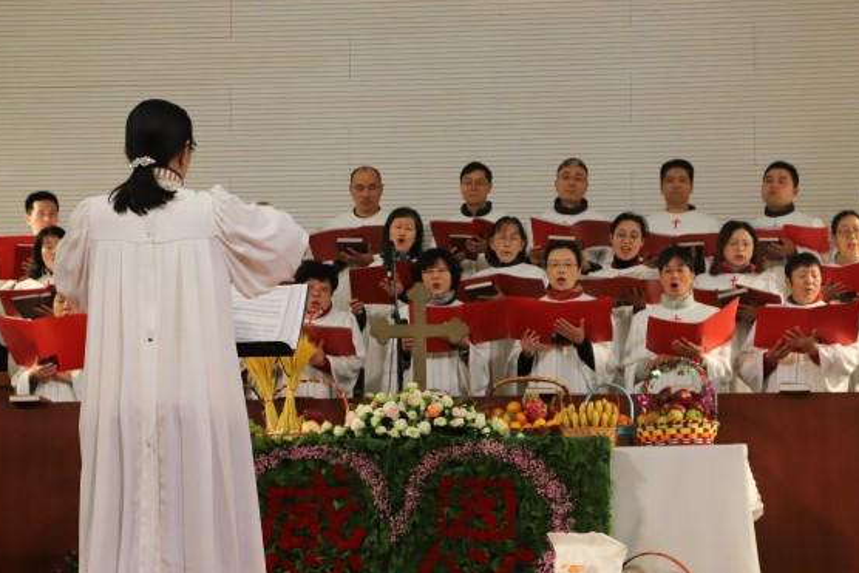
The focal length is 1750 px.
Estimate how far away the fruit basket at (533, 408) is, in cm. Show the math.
Edges: (491, 394), (569, 394)
Physical size ~ 32.0 cm
Size in pixels = 569 - 491 = 78 px
Distance from the camera = focal length * physical size / size in pixels = 1750 * 32.0 / 78 = 717.9 cm
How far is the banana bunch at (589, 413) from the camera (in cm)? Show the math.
Edges: (558, 415), (620, 412)
Physical size ~ 25.1 cm
Size in pixels = sqrt((620 - 558)**2 + (415 - 412)**2) = 62 px
Distance from the camera = focal length * physical size / size in pixels = 1750 * 25.1 / 62 = 708.5 cm
